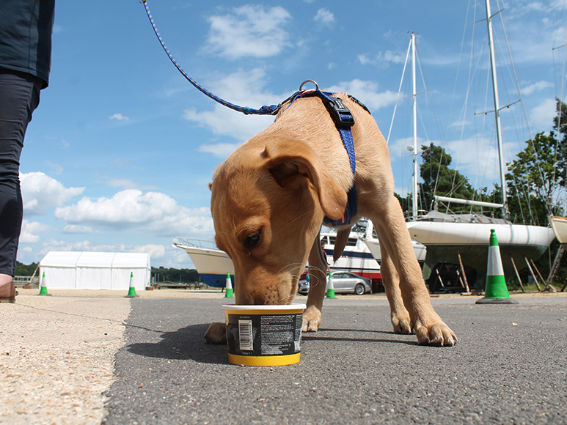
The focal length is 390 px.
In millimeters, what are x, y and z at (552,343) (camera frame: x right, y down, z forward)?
(1498, 728, 2163)

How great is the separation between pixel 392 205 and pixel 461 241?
18.0 m

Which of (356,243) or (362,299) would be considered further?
(356,243)

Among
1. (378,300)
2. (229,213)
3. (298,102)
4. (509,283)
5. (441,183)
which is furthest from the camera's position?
(441,183)

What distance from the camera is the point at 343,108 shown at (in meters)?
2.64

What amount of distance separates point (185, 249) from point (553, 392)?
26.0 metres

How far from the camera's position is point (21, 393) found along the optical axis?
41.5 inches

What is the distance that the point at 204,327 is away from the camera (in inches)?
118

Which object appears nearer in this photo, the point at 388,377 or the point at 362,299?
the point at 388,377

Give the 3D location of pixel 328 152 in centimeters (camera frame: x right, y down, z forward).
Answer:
(27, -36, 233)

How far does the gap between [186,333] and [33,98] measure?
2.33m

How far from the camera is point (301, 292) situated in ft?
71.7

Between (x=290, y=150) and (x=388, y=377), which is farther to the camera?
(x=290, y=150)

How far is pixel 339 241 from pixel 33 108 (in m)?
2.94

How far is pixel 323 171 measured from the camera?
1.84 m

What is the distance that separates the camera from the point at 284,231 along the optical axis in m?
2.01

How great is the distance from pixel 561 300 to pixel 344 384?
8965 millimetres

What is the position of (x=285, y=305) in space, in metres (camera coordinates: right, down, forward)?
(0.01, 0.40, 1.64)

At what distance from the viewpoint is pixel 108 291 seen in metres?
22.7

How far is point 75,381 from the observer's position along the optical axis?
121 cm

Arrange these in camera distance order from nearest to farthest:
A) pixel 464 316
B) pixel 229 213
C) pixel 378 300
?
pixel 229 213 → pixel 464 316 → pixel 378 300

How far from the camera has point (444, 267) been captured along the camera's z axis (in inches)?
958

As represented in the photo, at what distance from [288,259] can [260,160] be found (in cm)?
54
